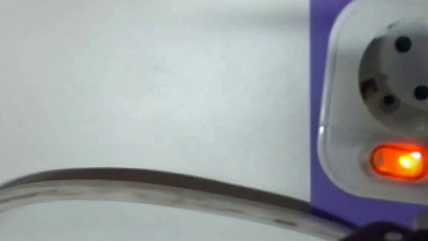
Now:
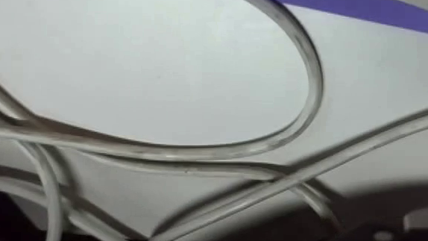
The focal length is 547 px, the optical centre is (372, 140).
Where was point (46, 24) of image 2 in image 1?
out of view
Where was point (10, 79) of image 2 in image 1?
out of view
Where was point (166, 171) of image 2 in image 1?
out of view
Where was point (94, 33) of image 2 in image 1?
out of view
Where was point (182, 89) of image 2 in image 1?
out of view
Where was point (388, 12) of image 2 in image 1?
out of view
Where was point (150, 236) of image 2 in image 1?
out of view
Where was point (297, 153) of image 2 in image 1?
out of view
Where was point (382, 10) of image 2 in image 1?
out of view
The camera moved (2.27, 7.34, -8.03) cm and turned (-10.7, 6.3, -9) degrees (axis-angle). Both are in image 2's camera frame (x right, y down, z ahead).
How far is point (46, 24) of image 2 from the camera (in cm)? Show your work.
Same point in image 1: out of view, so can't triangulate
Depth ≈ 32.0 cm
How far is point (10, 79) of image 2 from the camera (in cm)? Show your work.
Same point in image 1: out of view, so can't triangulate
Depth ≈ 33.5 cm
